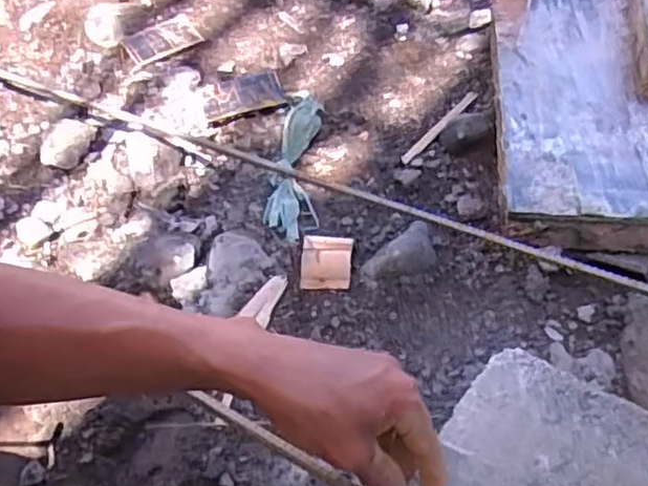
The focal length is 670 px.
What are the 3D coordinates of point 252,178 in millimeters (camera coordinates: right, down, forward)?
(-92, -82, 853)

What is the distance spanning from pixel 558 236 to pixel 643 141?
0.15 metres

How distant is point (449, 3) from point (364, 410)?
85.6 centimetres

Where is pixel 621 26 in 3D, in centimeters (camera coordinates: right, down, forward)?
(38.9, -28.2, 87.8)

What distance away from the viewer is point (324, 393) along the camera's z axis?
0.37 metres

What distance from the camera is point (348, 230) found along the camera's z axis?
791 mm

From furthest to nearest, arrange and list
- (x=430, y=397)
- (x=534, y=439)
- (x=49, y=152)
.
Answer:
(x=49, y=152)
(x=430, y=397)
(x=534, y=439)

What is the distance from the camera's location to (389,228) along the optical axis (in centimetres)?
77.6

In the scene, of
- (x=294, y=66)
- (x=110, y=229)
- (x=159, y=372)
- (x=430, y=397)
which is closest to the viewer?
(x=159, y=372)

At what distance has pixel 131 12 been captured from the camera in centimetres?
102.1

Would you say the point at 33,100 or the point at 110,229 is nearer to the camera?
the point at 110,229

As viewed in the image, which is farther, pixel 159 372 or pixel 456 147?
pixel 456 147

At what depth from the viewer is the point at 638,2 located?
85.0 centimetres

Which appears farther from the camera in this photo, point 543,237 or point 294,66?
point 294,66

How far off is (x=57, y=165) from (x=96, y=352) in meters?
0.58

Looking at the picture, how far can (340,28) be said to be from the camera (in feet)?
3.40

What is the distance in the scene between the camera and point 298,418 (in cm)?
37.9

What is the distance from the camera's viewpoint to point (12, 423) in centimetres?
62.6

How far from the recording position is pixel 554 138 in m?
0.76

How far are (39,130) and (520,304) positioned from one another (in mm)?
672

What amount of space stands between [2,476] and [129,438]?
4.44 inches

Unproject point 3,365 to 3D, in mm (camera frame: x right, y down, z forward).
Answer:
(-177, 68, 366)

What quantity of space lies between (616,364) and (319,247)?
0.33 m
